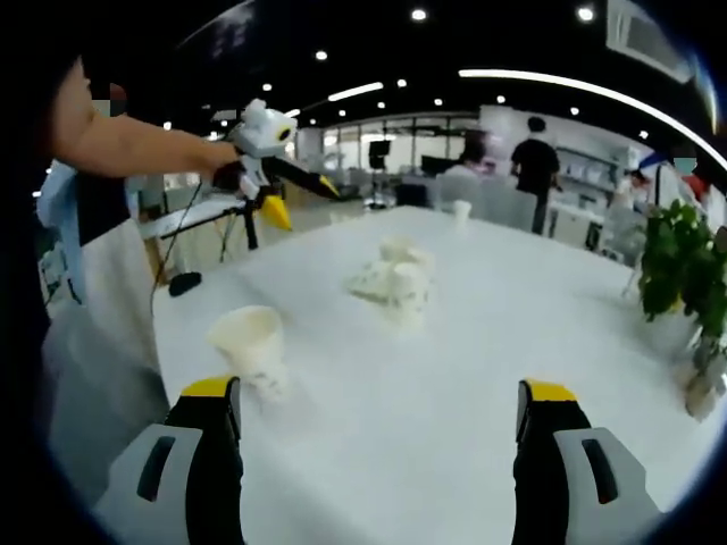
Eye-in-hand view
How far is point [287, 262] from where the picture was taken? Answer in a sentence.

Judging by eye, point [287, 262] is 22.9 inches from the camera.

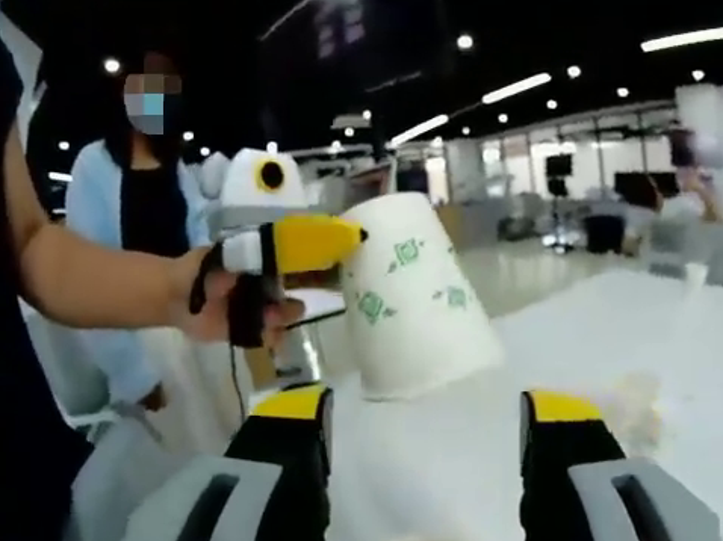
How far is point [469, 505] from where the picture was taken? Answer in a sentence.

Judging by eye, point [469, 505] is 10.7 inches from the camera.

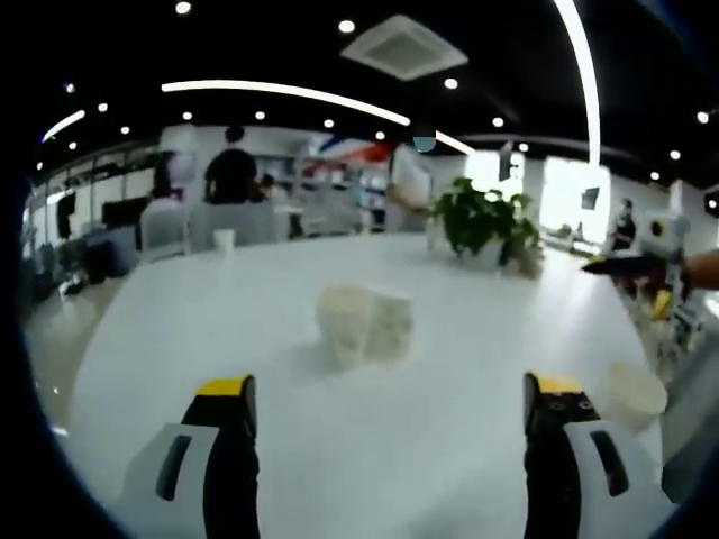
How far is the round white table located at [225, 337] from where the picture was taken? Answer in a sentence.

Judging by eye, the round white table located at [225, 337] is 11.5 inches from the camera.

